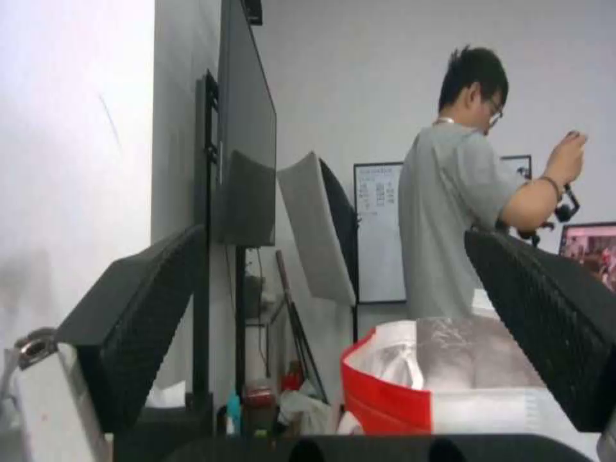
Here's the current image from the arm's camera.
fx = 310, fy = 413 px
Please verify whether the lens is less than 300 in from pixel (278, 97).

Yes

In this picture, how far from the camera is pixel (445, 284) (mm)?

1026 mm

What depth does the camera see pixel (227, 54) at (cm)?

82.8 cm

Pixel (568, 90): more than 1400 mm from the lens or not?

Yes

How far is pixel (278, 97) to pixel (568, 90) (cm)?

269.7 cm

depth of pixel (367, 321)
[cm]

291.8 cm

